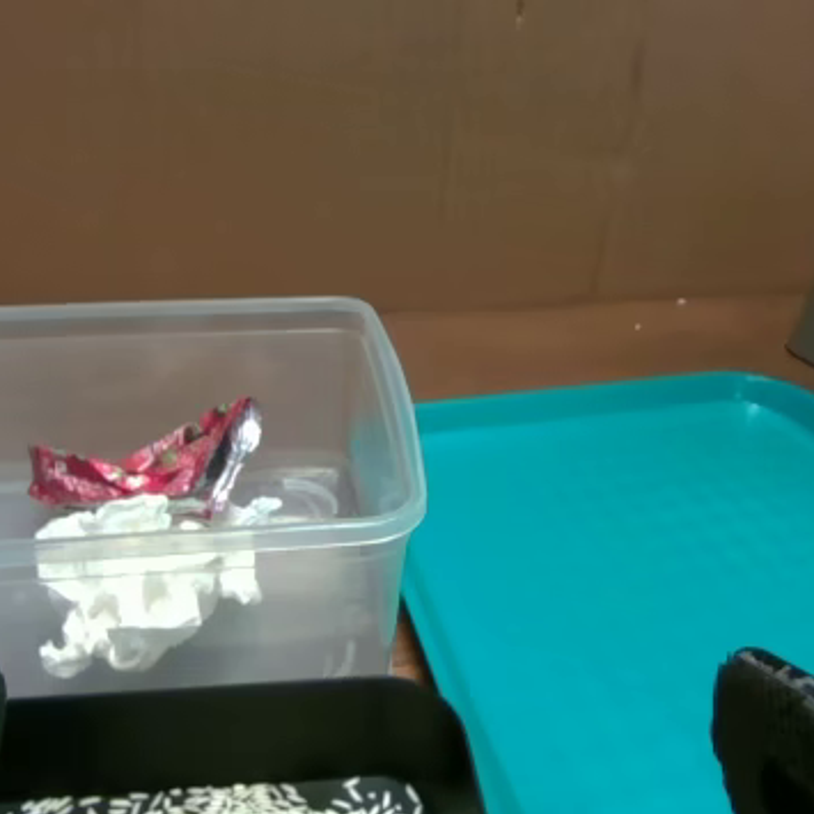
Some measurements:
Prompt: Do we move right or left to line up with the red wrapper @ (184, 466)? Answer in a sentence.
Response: Aligning the TCP with the red wrapper @ (184, 466) requires a shift to the left.

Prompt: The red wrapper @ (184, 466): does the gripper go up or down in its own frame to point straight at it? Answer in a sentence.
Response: To aim directly at the red wrapper @ (184, 466), the end effector must shift, in its own frame, down.

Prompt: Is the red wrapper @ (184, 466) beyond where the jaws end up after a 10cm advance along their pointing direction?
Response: Yes.

